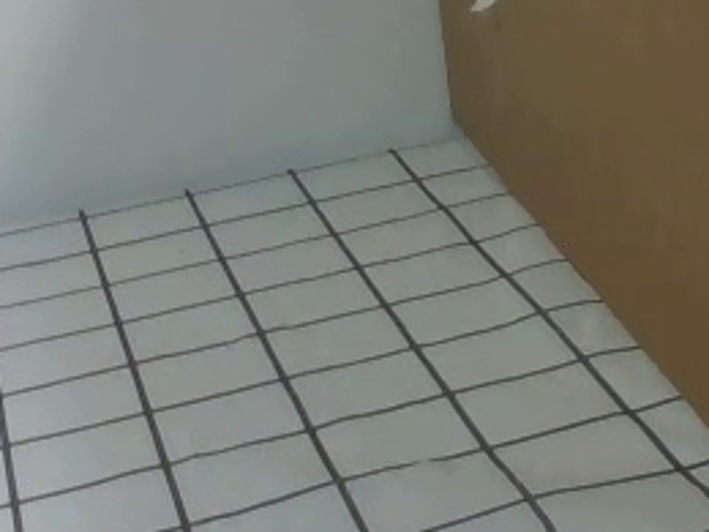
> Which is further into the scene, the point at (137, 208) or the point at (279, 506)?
Probably the point at (137, 208).
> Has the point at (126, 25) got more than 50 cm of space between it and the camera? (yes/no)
Yes
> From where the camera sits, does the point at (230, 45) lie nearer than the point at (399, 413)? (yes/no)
No
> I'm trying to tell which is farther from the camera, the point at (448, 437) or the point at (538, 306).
The point at (538, 306) is further.
